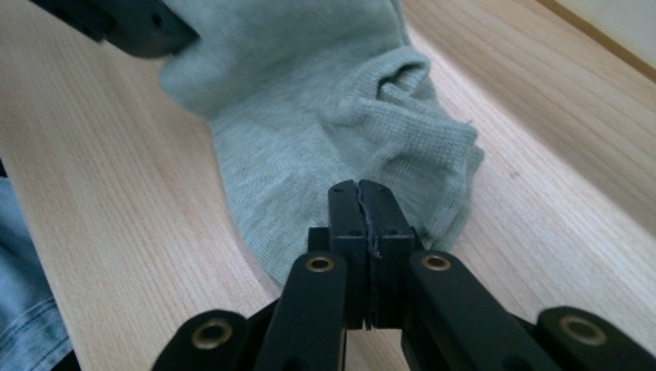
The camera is 11.6 cm above the table.
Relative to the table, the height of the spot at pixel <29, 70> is 0.0 cm.
